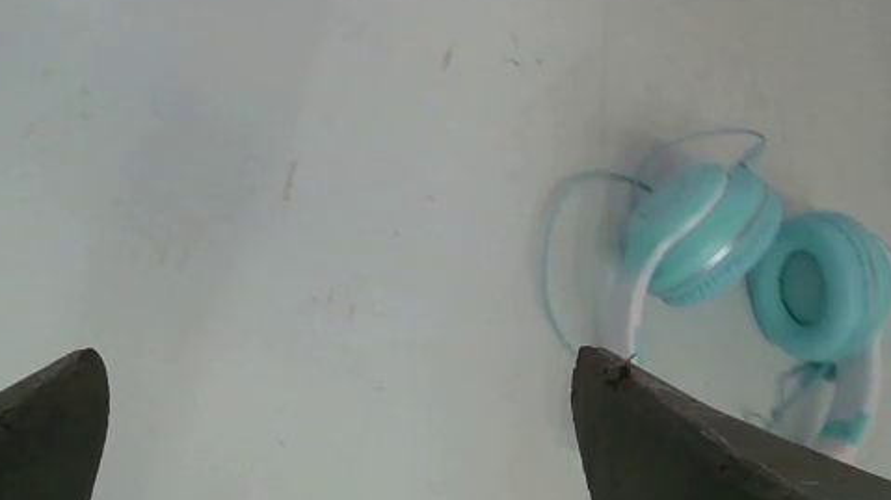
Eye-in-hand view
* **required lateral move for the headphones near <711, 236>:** right
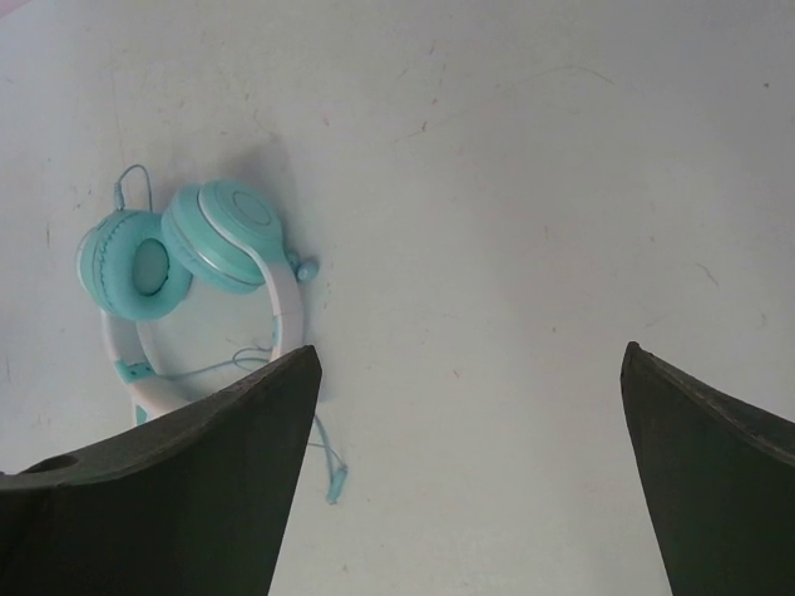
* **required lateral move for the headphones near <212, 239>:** left
